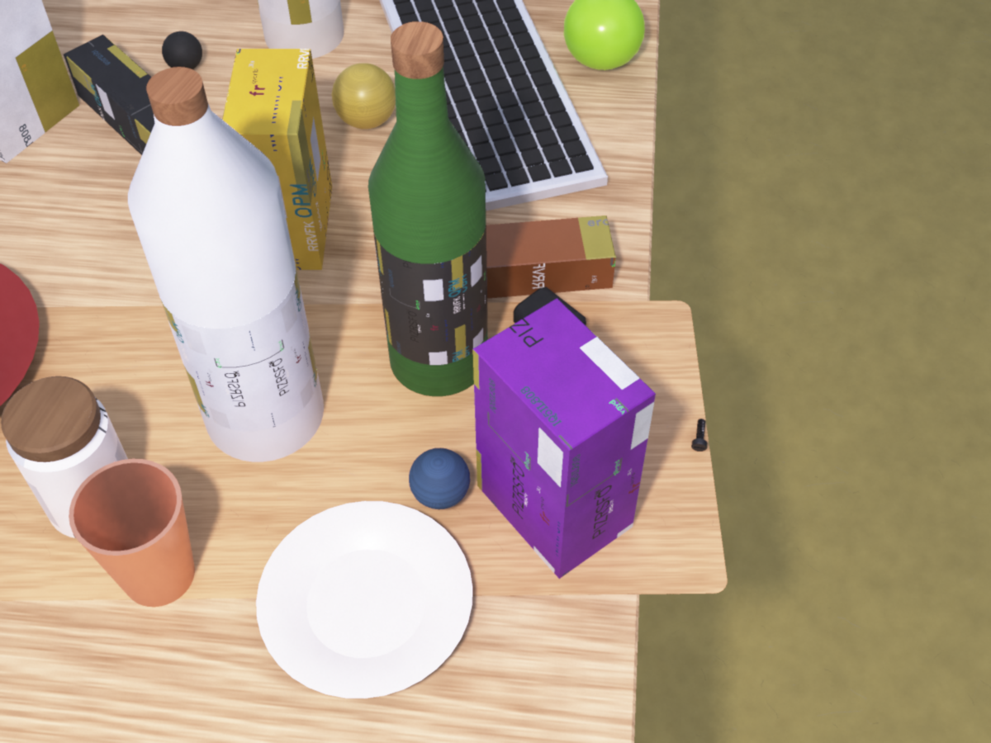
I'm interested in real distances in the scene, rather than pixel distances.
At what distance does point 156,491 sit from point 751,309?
138.9 centimetres

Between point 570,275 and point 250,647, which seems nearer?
point 250,647

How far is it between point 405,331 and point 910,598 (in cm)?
111.2

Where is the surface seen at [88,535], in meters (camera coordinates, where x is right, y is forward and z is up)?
(-0.257, 0.773, -0.103)

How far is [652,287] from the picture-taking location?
2044mm

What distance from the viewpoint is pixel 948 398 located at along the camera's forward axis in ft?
6.258

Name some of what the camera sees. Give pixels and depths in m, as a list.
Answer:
- bolt [699,439]: 0.882 m
- plate [364,599]: 0.816 m

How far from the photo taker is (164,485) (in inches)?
30.93

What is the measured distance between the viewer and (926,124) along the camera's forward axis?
7.472 ft

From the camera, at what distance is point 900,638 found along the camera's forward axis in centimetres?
167.0

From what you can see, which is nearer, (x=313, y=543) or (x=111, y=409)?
(x=313, y=543)

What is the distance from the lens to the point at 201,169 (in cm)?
68.1

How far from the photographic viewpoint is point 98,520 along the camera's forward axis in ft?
2.587

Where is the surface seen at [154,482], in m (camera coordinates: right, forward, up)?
(-0.220, 0.789, -0.072)

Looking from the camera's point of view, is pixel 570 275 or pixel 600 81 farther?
pixel 600 81

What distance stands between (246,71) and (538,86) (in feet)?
0.967

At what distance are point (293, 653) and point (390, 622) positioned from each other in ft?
0.216

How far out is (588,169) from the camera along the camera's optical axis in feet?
3.413
